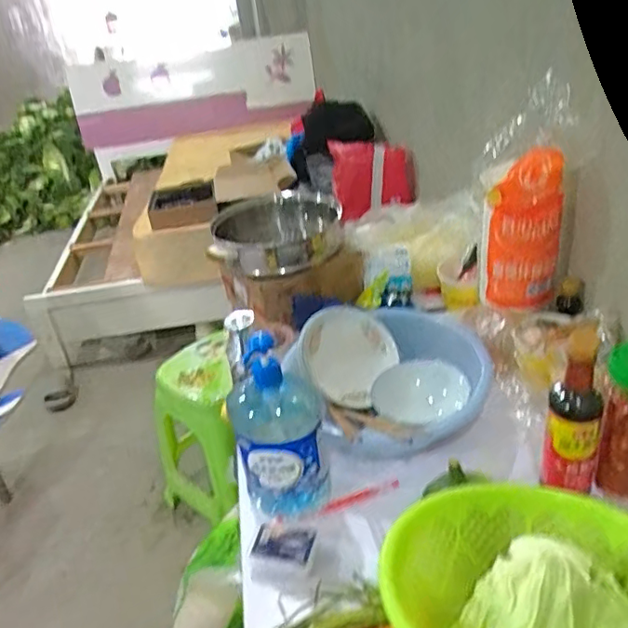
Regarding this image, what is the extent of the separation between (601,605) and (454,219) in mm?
793

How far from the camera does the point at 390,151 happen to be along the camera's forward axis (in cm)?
188.0

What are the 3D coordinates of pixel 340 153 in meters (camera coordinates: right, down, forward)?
(0.084, -0.522, 1.893)

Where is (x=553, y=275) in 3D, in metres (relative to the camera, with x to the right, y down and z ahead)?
(0.397, -0.063, 0.969)

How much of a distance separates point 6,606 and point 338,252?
141.6 centimetres

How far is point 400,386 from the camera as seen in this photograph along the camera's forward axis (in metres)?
0.94

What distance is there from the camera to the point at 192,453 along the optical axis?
1.98m

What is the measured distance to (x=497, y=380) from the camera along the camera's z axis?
929mm

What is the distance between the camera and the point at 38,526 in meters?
1.89

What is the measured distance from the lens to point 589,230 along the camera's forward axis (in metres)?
0.93

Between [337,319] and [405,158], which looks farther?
[405,158]

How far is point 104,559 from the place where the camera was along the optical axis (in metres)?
1.75

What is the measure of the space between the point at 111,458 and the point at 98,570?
1.656ft

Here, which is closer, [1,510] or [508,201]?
[508,201]

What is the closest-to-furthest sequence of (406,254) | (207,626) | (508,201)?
(508,201) → (406,254) → (207,626)

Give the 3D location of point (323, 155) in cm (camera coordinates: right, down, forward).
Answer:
(3.4, -58.2, 214.4)

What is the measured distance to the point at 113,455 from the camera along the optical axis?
2.17 meters

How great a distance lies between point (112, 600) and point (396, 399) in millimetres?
1177

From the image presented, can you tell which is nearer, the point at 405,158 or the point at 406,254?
the point at 406,254

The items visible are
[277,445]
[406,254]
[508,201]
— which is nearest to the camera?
[277,445]

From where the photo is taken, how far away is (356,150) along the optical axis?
1889 millimetres

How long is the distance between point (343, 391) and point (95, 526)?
1.29 metres

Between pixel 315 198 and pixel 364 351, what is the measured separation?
1.375ft
